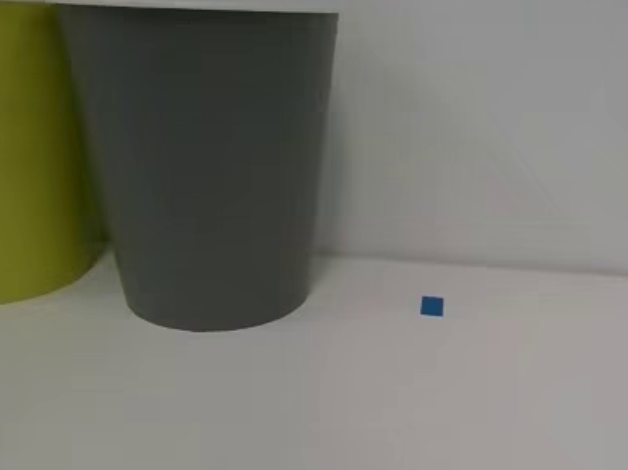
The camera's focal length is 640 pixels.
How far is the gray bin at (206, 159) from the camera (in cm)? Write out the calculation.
Physical span ≈ 22.4 cm
Edges: (187, 328), (198, 10)
Span in the image = sqrt((198 - 187)^2 + (328 - 10)^2) = 318 px
Distance from the camera = focal length * physical span / span in the image = 640 * 22.4 / 318 = 45.1 cm
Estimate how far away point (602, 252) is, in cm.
63.4
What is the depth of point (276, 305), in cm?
51.1
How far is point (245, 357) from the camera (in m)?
0.461
